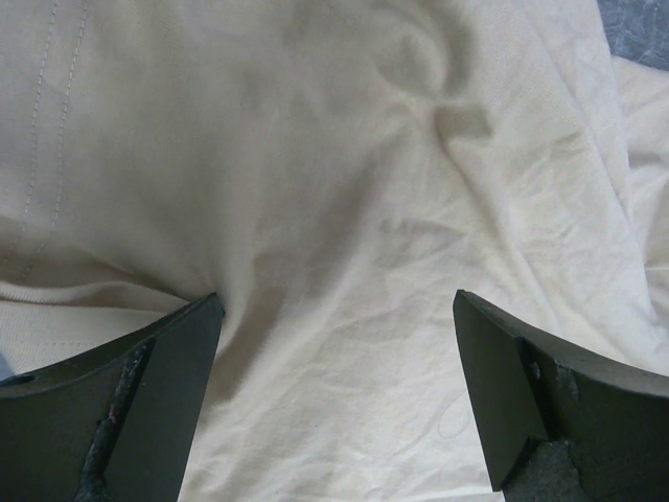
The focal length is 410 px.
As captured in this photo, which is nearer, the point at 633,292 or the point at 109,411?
the point at 109,411

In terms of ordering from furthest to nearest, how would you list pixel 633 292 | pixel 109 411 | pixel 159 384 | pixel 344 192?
1. pixel 633 292
2. pixel 344 192
3. pixel 159 384
4. pixel 109 411

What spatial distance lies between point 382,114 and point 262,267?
0.077 m

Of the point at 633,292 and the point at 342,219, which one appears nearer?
the point at 342,219

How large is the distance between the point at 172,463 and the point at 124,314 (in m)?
0.063

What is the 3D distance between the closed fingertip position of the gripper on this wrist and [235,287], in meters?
0.041

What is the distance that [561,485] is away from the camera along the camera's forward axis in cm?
7.9

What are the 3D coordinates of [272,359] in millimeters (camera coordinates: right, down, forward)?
(-29, 45, 174)

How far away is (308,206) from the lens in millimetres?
161

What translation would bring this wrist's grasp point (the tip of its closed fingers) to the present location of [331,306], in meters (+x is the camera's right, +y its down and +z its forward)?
(-0.002, 0.005, 0.028)

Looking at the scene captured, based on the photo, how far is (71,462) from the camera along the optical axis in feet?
0.222

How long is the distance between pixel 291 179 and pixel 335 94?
3.6 cm

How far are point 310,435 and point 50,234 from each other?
13.7 centimetres

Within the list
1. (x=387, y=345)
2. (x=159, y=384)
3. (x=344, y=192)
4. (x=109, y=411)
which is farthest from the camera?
(x=387, y=345)

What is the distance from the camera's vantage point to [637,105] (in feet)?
0.689

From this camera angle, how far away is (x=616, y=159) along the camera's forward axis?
0.206 m

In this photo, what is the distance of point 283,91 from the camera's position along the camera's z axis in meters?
0.146

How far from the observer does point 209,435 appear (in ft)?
0.570

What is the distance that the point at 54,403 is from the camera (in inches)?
2.50

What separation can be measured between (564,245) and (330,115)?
0.489ft

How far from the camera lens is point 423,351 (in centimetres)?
20.4

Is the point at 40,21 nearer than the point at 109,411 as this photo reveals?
No

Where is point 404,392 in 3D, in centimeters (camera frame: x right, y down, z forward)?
(3.2, 7.1, 20.6)

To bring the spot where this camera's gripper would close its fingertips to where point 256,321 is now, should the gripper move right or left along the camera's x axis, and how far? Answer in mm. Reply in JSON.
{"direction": "left", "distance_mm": 32}

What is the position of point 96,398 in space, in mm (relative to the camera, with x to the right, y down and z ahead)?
(-45, 27, 74)

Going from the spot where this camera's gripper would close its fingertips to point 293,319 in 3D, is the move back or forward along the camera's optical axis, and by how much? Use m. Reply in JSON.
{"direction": "forward", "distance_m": 0.023}

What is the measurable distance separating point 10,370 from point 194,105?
0.365ft
